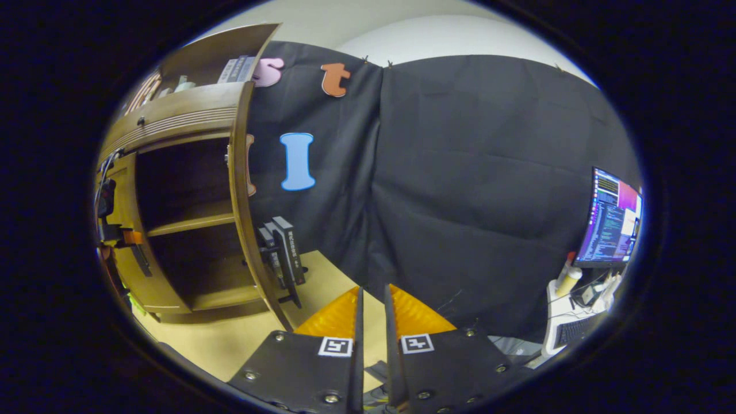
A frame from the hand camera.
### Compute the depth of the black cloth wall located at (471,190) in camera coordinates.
It's 64.1 cm away.

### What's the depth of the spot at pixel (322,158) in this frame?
The spot at pixel (322,158) sits about 84.2 cm away.

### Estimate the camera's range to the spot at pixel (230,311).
About 40.1 cm from the camera.

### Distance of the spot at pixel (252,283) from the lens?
It's roughly 47.2 cm from the lens.

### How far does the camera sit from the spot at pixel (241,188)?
The spot at pixel (241,188) sits about 12.7 cm away.

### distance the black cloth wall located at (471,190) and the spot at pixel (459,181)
My estimate is 6.5 cm.

